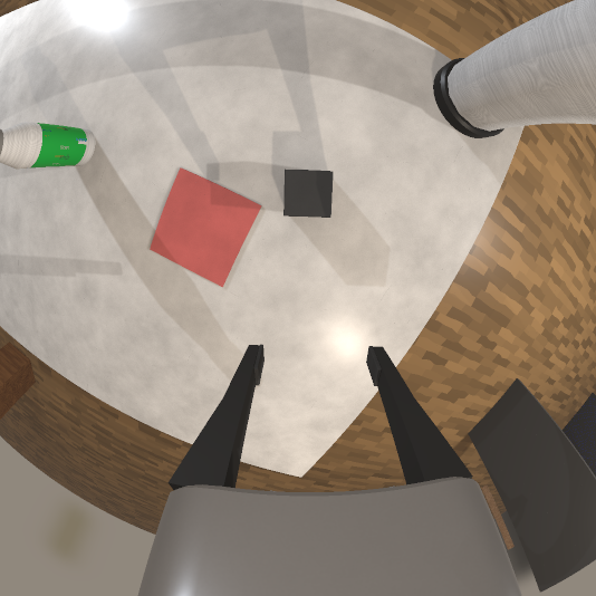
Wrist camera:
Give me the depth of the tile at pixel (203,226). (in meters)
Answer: roughly 0.249 m
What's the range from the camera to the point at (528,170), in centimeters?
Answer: roughly 75.5 cm
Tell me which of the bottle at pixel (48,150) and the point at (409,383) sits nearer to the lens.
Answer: the bottle at pixel (48,150)
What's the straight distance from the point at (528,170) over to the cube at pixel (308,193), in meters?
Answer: roughly 1.204 m
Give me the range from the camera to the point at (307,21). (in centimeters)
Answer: roughly 16.6 cm
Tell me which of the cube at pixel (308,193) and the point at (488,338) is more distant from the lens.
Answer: the point at (488,338)
